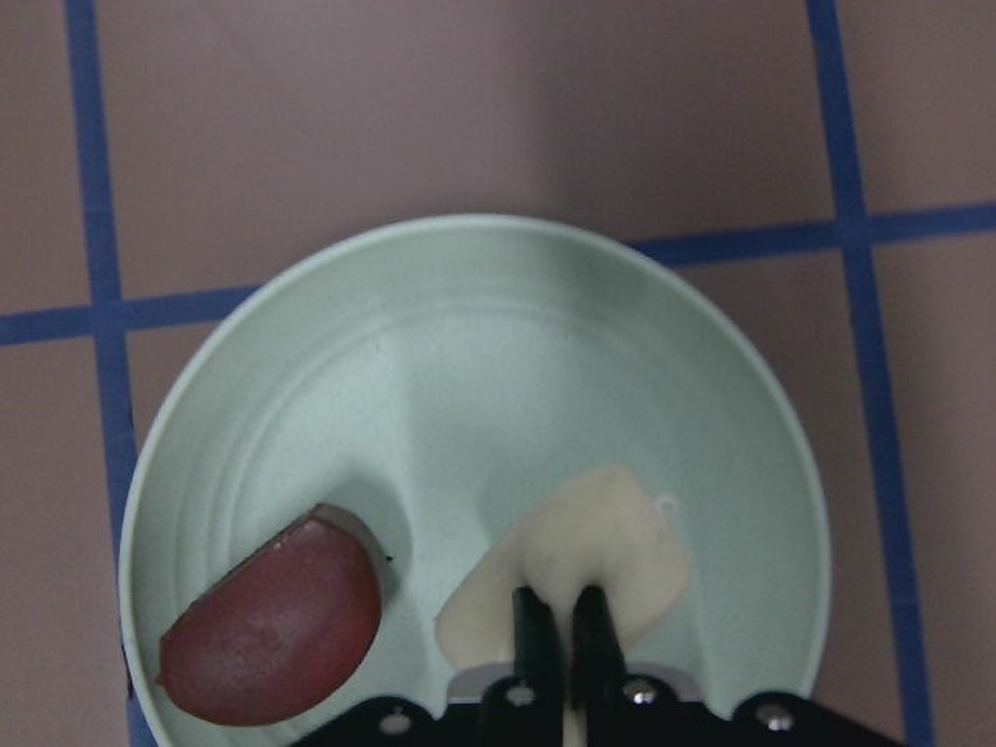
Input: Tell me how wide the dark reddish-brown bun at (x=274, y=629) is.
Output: Approx. 4.1 cm.
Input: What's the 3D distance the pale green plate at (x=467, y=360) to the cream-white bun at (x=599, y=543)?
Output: Approx. 6.8 cm.
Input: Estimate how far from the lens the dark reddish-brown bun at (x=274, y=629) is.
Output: Approx. 18.6 cm.
